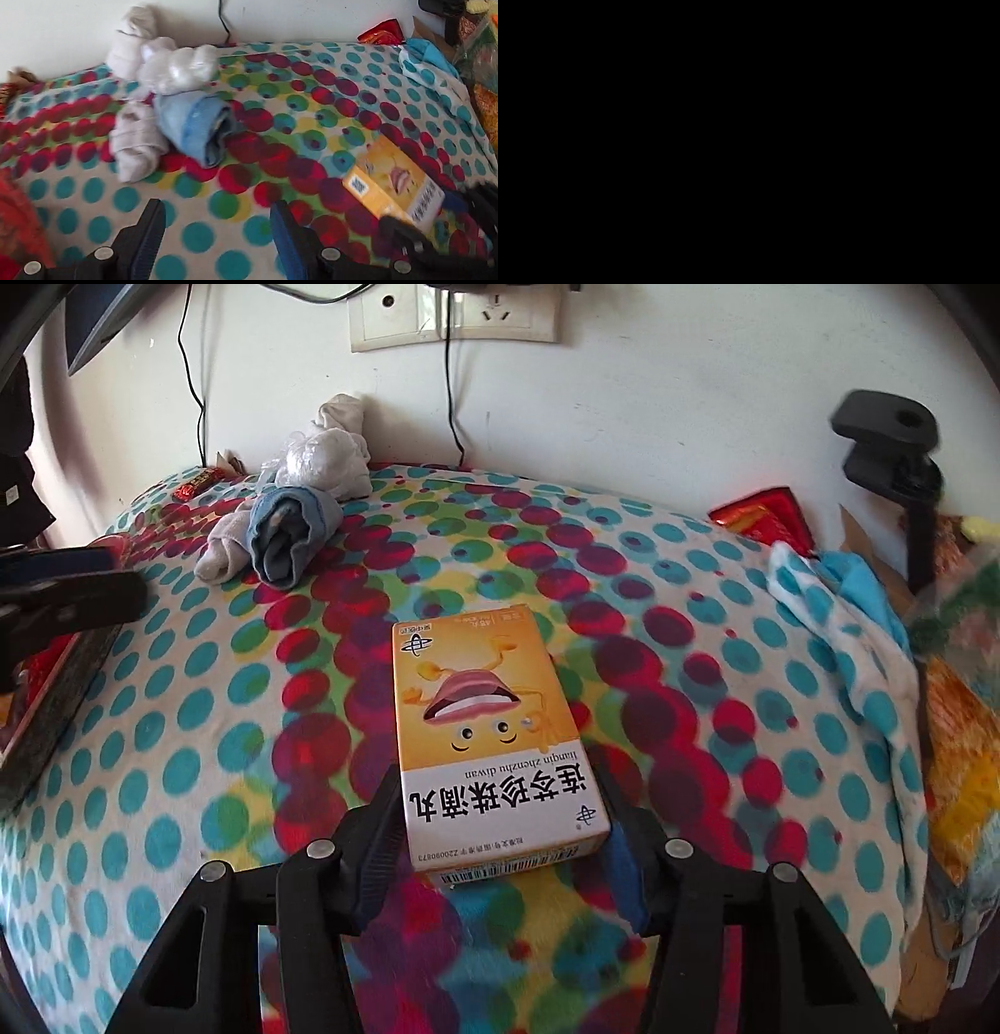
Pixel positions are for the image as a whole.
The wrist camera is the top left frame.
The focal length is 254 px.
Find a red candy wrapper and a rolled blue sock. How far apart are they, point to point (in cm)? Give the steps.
Red candy wrapper: pixel (0, 104), depth ≈ 27.4 cm
Rolled blue sock: pixel (197, 128), depth ≈ 18.7 cm
Gap across the image ≈ 31.1 cm
Depth gap = 27.4 - 18.7 = 8.7 cm
Distance = √(gap across the image² + depth gap²) = √(31.1² + 8.7²) = 32.3 cm
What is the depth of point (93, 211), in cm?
19.6
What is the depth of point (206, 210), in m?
0.195
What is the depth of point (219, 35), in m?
0.319
